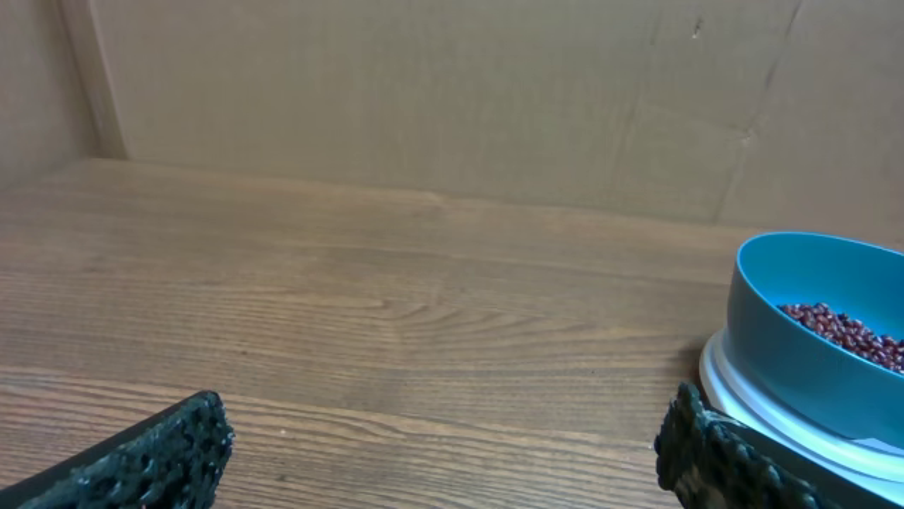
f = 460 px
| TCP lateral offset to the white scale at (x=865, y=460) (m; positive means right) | +0.230 |
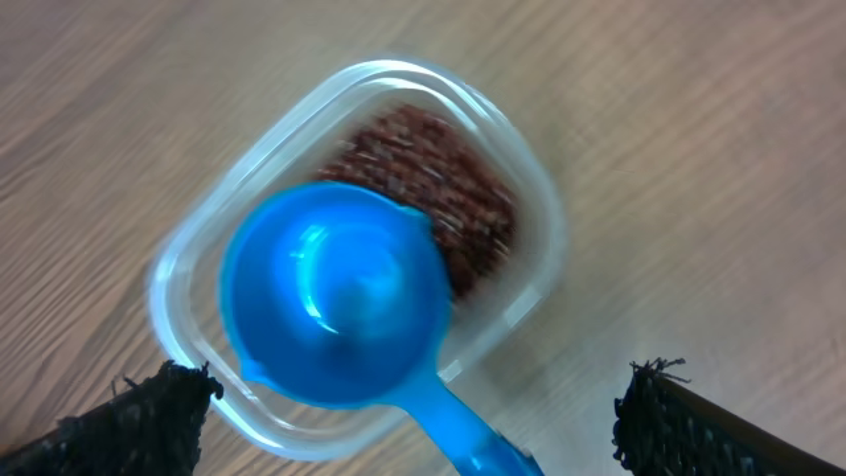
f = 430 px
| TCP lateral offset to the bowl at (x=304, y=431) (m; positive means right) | -0.048 |
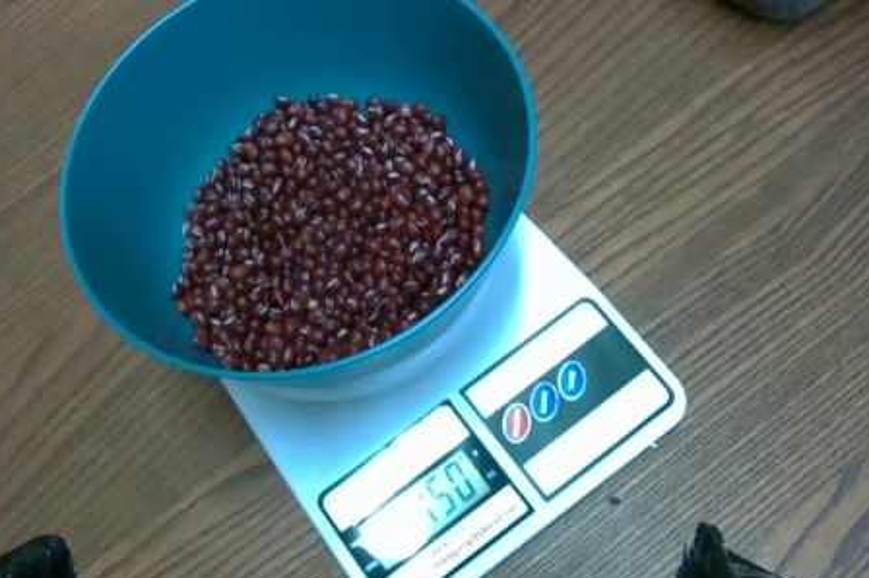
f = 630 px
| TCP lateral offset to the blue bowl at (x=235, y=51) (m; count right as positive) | -0.062 |
